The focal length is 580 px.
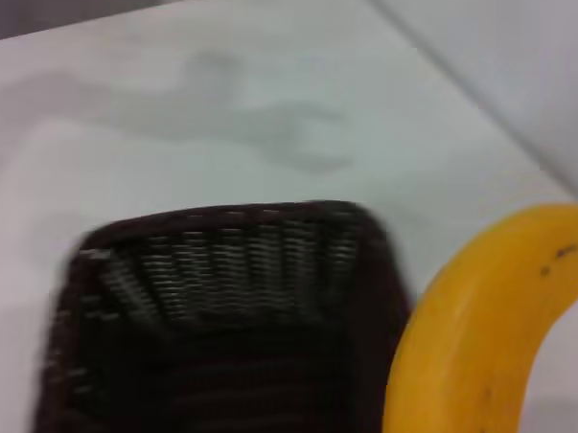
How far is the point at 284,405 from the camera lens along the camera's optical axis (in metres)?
0.39

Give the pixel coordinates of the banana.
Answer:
[467, 342]

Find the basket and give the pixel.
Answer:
[226, 322]

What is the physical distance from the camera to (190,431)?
0.37 metres

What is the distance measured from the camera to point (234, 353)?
41.0cm

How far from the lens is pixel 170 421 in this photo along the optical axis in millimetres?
379

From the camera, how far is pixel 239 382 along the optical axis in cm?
39.6

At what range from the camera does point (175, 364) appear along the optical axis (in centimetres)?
40.5

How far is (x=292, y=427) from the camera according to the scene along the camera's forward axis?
0.38 meters

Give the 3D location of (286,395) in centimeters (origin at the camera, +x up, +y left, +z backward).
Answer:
(-12.0, 0.2, -39.0)

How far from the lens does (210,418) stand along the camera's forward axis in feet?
1.25
